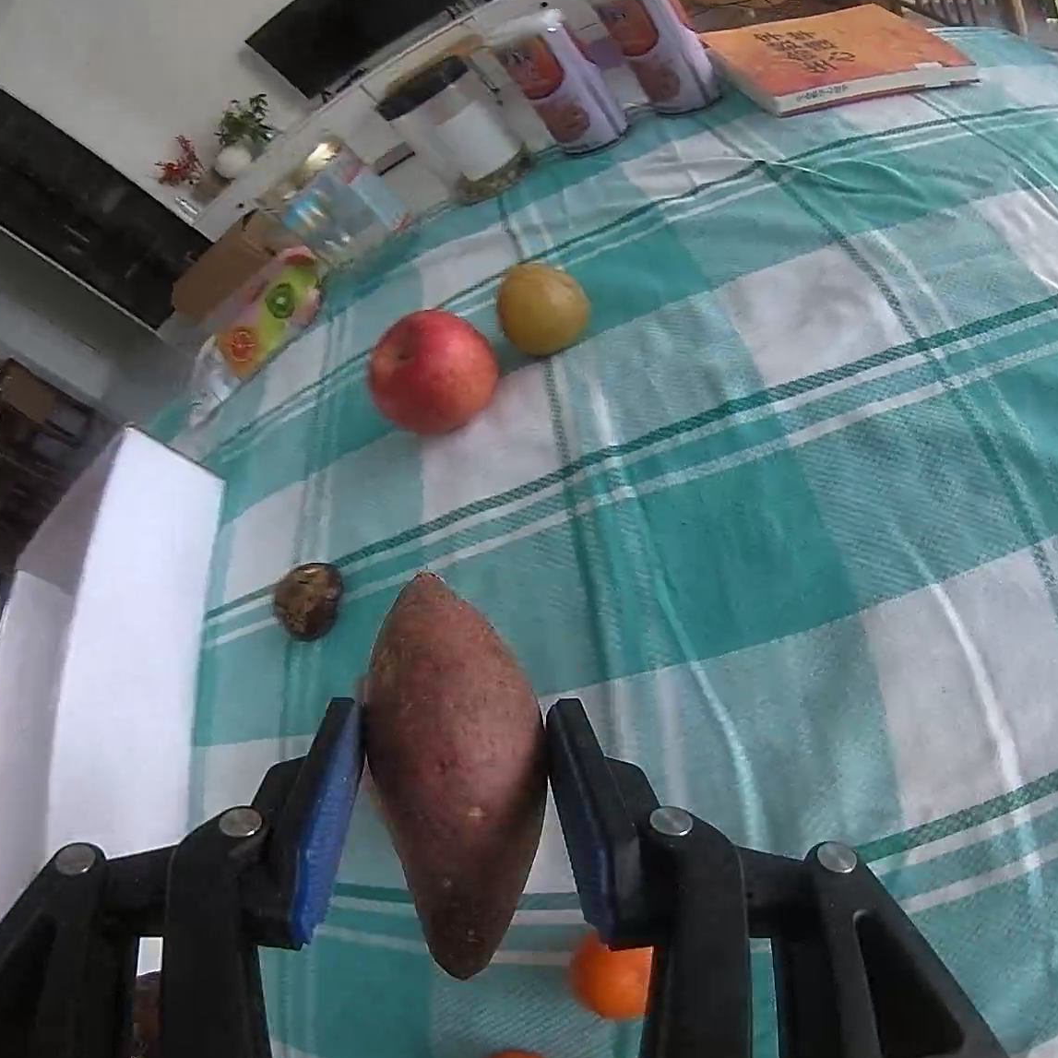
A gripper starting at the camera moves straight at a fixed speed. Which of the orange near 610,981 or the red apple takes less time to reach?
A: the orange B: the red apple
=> A
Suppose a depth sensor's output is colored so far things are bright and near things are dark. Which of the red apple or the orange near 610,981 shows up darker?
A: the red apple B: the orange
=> B
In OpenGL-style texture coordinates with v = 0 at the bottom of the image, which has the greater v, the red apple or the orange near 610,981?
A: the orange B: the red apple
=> B
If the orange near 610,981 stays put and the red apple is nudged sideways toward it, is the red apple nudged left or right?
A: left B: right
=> B
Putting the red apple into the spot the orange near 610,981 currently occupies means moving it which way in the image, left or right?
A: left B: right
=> B
